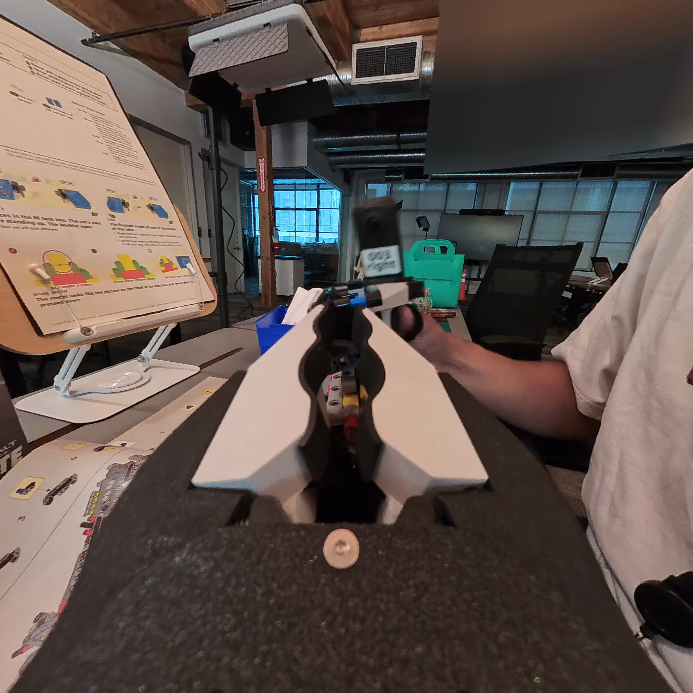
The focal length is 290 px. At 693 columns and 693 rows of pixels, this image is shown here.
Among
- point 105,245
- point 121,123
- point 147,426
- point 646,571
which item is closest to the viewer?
point 646,571

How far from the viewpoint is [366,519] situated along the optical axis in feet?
0.382

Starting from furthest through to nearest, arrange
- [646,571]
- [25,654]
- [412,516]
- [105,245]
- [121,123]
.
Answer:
[121,123] > [105,245] > [646,571] > [25,654] > [412,516]

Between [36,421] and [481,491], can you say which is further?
[36,421]

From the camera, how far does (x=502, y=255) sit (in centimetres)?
140.3

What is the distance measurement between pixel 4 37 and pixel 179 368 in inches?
20.60

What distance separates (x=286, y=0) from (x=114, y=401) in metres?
0.783

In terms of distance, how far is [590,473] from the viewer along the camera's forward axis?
0.317 meters

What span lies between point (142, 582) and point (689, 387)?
35.4 cm

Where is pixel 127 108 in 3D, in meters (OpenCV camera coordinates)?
(-2.717, -2.963, 3.614)

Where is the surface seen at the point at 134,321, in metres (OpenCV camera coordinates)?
(-0.313, -0.037, 0.429)

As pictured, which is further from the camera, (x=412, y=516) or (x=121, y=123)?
(x=121, y=123)

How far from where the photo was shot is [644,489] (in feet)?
0.829

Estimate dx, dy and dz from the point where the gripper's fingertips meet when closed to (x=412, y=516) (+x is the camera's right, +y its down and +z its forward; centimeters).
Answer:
(1.3, 4.8, -9.5)

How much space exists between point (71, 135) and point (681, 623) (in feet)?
2.733

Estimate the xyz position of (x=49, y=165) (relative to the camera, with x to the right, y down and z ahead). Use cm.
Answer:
(-40.3, -24.6, 39.6)

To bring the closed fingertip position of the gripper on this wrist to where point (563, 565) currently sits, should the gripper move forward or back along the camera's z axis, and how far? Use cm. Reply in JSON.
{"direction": "back", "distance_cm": 10.1}

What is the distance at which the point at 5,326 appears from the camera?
31.8cm

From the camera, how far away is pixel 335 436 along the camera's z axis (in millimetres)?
129

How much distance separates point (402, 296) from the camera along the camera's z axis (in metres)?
0.218

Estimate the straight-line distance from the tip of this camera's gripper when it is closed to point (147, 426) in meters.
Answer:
0.395

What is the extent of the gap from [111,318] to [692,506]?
25.34 inches

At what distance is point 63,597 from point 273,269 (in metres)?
4.859

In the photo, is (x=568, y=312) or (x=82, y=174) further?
(x=568, y=312)

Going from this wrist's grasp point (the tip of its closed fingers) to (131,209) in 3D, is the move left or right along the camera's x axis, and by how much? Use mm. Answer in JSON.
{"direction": "left", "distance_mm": 359}

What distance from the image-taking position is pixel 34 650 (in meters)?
0.178

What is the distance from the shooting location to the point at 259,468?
66mm
